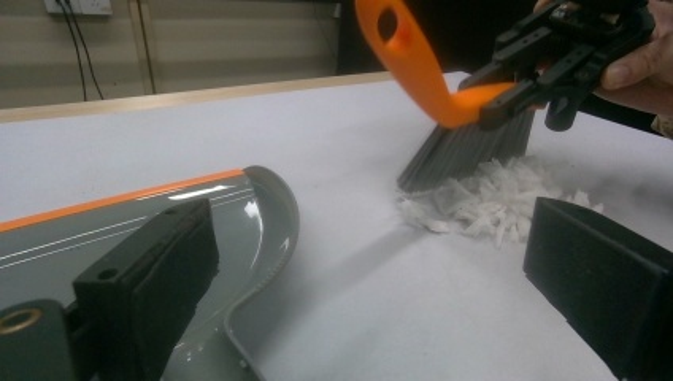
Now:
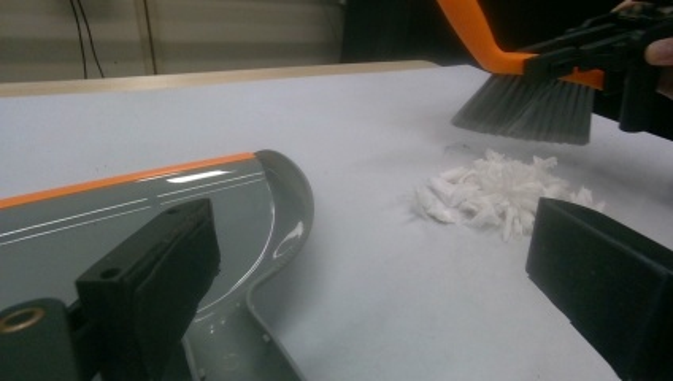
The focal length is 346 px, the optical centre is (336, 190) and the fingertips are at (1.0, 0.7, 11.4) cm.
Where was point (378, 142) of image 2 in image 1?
[369, 152]
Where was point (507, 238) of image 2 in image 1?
[502, 246]
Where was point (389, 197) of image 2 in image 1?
[380, 208]
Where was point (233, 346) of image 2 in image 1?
[209, 374]
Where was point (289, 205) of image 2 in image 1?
[277, 219]
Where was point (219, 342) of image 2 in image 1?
[196, 370]
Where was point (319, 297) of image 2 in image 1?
[306, 317]
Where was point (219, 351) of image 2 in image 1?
[195, 378]
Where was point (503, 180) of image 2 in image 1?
[500, 187]
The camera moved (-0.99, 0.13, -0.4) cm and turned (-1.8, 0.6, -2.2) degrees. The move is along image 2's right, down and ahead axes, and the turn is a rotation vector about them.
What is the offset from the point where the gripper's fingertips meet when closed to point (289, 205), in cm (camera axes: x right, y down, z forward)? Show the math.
In image 1: (277, 219)
Lens distortion: small
With the camera's turn undone = (277, 219) rotated by (1.8, -0.6, 2.2) degrees = (273, 206)
Shift in x = 273 − 289 = -16 px
Pixels from centre = 273 − 336 = -63 px
Depth = (focal length × move right − pixels from centre × move ahead) / shift = (346 × (-0.99) − (-63) × (-0.4)) / (-16) = (-342.54 − 25.2) / (-16) = -367.74 / (-16) = 23.0 cm
Right of the camera = (x − centre x) × depth / focal length = (289 − 336) × 23.0 / 346 = -3.1 cm
Down from the camera = (y − centre y) × depth / focal length = (205 − 190) × 23.0 / 346 = 1.0 cm
Offset = (right, down, depth) − fingertips = (-3.1, 1.0, 23.0) − (1.0, 0.7, 11.4) = (-4.1, 0.3, 11.6) cm
Between the fingers? no
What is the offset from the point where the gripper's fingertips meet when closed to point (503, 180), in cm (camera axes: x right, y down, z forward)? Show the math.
In image 1: (500, 187)
Lens distortion: small
With the camera's turn undone = (500, 187) rotated by (1.8, -0.6, 2.2) degrees = (496, 182)
Shift in x = 496 − 503 = -7 px, too small to triangulate
Depth ≈ 29.3 cm
Right of the camera ≈ 14.3 cm
Down from the camera ≈ -0.9 cm
Offset = (right, down, depth) − fingertips = (14.3, -0.9, 29.3) − (1.0, 0.7, 11.4) = (13.3, -1.6, 17.9) cm
Between the fingers? no
